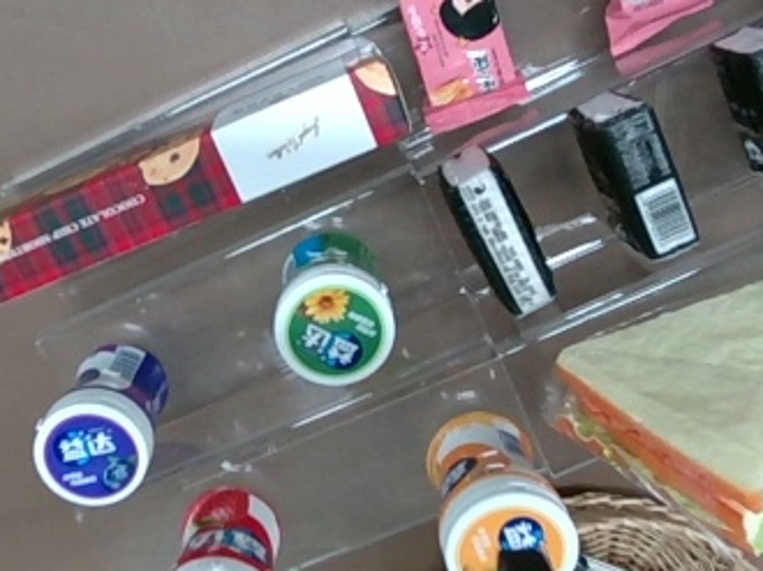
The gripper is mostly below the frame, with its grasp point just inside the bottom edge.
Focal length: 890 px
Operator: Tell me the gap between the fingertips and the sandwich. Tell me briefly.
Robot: Roughly 10.5 in.
